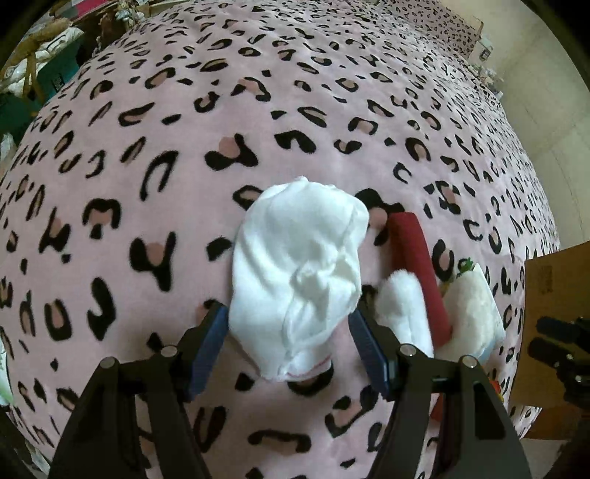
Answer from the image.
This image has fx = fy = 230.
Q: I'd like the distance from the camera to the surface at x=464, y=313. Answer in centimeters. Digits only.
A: 11.7
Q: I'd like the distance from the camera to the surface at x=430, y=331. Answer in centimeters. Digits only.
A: 12.3
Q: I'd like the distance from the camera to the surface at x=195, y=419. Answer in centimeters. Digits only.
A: 11.3
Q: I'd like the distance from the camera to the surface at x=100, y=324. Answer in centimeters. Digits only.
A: 11.3
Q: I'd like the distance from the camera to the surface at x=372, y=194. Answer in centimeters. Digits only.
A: 17.7
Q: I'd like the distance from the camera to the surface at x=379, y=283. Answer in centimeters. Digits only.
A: 15.9
